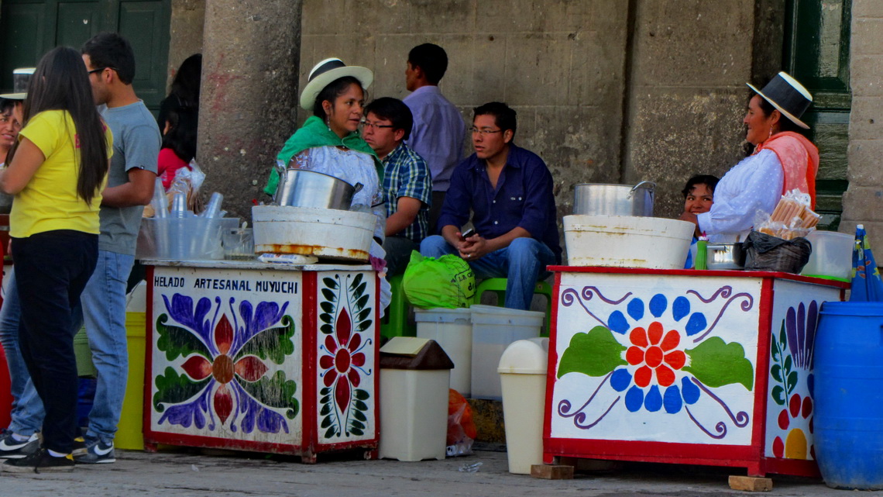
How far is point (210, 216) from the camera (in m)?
11.486
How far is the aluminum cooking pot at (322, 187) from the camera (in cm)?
1077.6
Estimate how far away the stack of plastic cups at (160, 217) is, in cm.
1141.7
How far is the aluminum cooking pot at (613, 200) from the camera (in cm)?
1035.1
